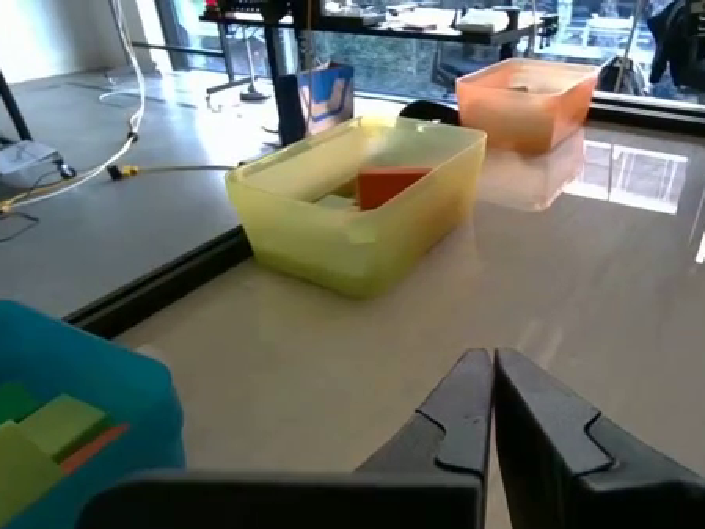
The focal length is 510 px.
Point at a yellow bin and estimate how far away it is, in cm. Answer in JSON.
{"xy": [350, 250], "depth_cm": 31.7}
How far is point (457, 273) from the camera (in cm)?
37.0
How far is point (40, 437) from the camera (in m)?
0.206
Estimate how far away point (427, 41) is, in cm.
194.1
